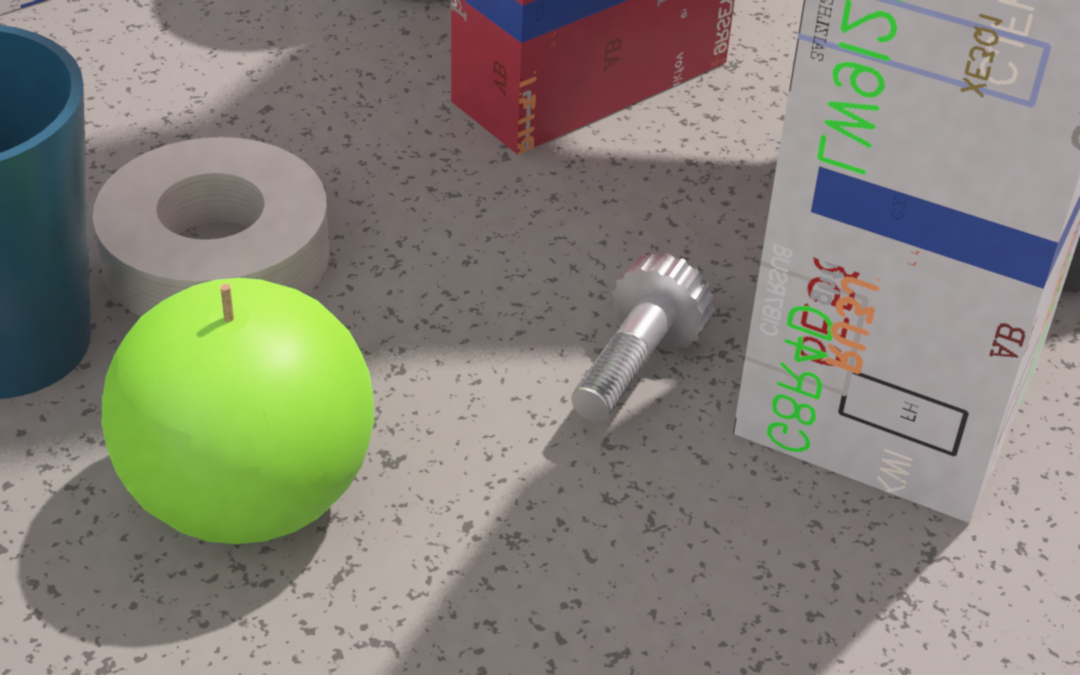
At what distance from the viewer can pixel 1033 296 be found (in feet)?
1.313

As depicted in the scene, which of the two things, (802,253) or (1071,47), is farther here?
(802,253)

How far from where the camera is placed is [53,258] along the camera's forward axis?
0.449 meters

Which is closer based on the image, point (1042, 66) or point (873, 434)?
point (1042, 66)

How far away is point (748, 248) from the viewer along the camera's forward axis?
1.758 feet

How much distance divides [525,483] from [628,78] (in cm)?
17.9

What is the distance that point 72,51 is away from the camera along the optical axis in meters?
0.602

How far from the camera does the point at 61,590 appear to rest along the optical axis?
427 millimetres

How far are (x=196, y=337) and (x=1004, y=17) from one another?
0.649ft

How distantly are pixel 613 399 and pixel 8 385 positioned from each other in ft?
0.548

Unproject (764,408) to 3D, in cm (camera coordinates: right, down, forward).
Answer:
(6.1, 1.9, 46.3)

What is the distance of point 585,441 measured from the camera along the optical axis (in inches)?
18.57

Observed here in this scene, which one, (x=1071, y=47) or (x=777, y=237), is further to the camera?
(x=777, y=237)

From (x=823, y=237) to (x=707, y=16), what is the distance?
191mm

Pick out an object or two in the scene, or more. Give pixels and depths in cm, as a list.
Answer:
- bolt (650,321): 48.0 cm

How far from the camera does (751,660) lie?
419 millimetres

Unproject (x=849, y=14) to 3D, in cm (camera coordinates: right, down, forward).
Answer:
(6.8, -7.1, 37.7)

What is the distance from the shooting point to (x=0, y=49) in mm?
459
